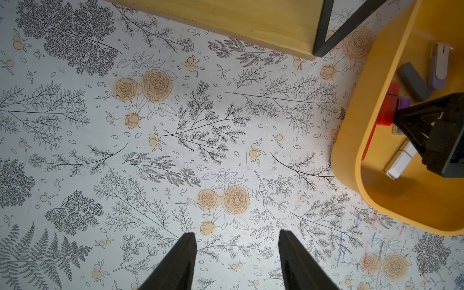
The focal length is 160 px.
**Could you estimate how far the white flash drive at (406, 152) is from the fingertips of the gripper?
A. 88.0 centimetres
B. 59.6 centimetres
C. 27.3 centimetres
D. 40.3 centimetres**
C.

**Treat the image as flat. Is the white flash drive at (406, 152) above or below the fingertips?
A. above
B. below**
A.

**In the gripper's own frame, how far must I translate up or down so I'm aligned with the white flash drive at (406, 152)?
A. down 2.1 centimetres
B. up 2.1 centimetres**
A.

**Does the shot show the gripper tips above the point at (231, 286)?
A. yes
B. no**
A.

